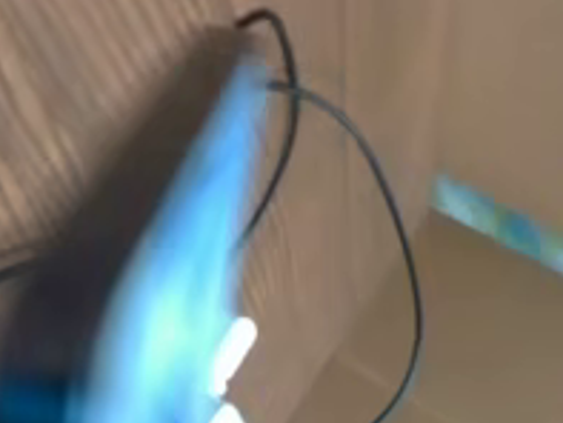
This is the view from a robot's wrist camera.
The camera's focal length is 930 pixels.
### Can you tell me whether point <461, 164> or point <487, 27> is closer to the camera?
Point <487, 27>.

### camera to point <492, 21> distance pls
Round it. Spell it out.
Eighty centimetres.

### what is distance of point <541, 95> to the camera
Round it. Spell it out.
Eighty-four centimetres.

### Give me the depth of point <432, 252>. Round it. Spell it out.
One hundred nine centimetres.

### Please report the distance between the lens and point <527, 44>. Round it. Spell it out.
Eighty centimetres.

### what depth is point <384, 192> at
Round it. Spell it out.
Eighty-six centimetres.

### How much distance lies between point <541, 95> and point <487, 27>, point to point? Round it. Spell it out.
Eight centimetres.

